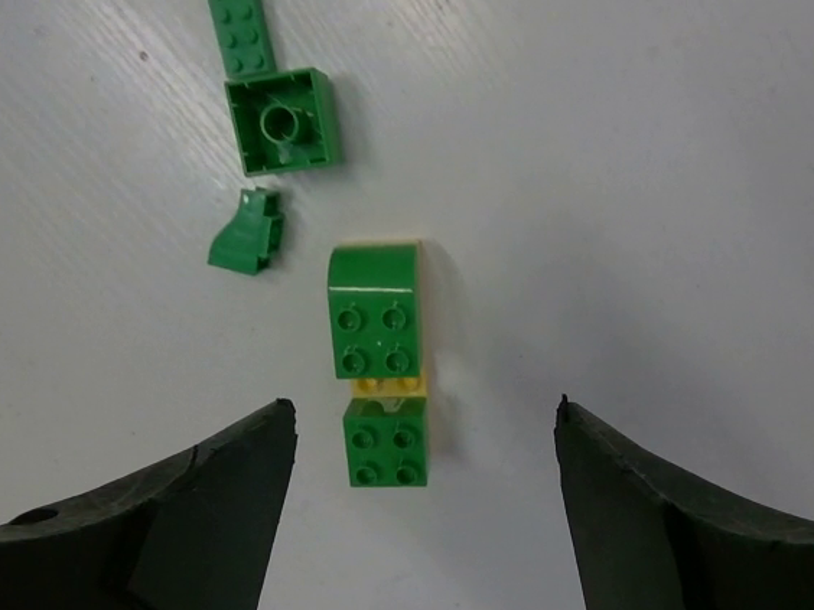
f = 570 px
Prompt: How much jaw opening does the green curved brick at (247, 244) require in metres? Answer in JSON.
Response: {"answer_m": 0.019}

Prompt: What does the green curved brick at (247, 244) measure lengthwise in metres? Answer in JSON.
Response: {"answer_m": 0.034}

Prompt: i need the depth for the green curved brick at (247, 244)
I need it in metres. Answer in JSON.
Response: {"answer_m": 0.213}

